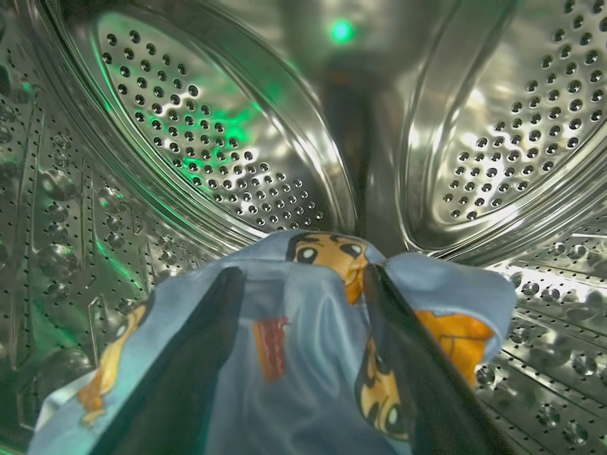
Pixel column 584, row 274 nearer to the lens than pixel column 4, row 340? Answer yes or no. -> no
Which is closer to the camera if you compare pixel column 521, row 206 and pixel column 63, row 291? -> pixel column 63, row 291
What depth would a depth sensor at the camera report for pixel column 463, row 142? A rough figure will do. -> 27 cm
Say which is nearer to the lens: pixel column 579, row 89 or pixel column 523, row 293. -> pixel column 579, row 89
